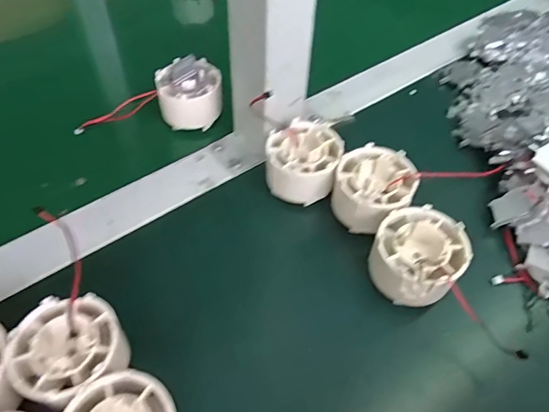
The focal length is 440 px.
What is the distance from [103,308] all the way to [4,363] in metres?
0.050

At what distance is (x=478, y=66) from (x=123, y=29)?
50.7cm

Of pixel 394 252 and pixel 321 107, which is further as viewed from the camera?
pixel 321 107

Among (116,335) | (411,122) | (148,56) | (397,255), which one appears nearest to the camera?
(116,335)

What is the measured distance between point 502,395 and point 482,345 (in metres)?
0.029

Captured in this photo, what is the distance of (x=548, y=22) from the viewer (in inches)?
18.58

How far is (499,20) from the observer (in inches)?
18.85

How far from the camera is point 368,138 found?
378 mm

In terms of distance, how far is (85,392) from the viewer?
20.0 cm

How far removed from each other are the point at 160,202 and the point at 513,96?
0.315m

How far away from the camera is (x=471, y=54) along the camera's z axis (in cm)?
43.0

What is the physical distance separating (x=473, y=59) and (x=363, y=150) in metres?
0.206

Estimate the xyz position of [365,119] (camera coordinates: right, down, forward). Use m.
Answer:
(0.080, -0.076, 0.386)

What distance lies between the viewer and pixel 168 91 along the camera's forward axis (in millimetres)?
350

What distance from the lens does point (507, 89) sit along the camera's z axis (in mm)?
394

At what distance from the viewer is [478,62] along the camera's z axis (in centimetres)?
42.2

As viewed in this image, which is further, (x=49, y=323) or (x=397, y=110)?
(x=397, y=110)

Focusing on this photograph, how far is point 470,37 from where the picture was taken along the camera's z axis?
1.461ft

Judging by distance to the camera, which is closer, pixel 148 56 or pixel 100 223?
pixel 100 223

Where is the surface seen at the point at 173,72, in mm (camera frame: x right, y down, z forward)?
(-82, -108, 355)

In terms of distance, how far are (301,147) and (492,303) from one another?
0.165 m

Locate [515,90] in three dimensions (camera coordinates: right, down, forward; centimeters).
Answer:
(21.3, -10.2, 39.4)

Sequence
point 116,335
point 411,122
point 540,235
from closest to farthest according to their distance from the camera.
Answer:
point 116,335
point 540,235
point 411,122
